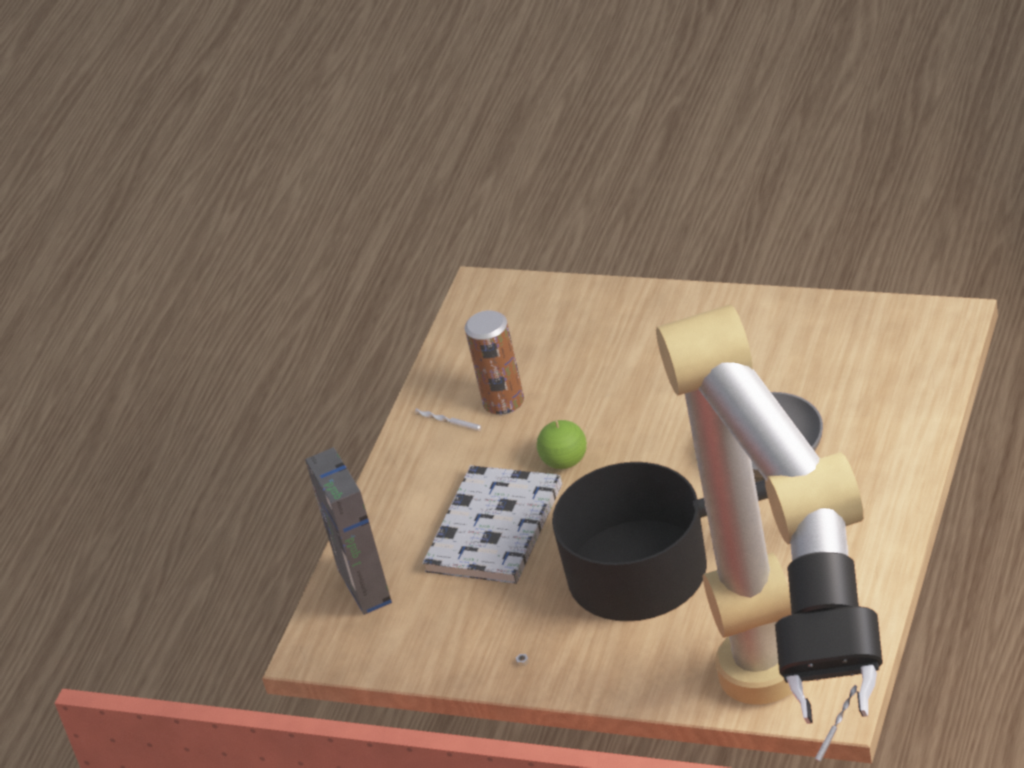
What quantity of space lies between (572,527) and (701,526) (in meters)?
0.160

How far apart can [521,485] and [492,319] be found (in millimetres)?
213

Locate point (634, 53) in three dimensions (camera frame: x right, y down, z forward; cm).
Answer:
(22.3, -60.3, 546.4)

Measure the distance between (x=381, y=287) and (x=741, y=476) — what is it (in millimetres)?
2027

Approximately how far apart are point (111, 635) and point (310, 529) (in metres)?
0.349

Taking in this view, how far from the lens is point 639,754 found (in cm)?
418.2

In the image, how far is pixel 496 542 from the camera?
139.85 inches

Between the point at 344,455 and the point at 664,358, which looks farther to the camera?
the point at 344,455

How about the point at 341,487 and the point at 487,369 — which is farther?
the point at 487,369

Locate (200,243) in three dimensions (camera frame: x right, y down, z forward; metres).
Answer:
(-0.547, -0.247, 5.258)

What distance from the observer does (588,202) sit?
5.153 metres

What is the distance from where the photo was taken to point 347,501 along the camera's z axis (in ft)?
11.188

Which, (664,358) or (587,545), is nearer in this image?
(664,358)

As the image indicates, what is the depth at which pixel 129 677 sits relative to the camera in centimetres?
447.3

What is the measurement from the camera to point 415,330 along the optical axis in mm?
4973

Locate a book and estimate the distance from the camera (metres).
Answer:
[493,524], 3.577 metres

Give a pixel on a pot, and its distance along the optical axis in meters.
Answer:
(632, 540), 3.531 meters

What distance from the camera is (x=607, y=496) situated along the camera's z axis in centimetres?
352.5

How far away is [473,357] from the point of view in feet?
12.120
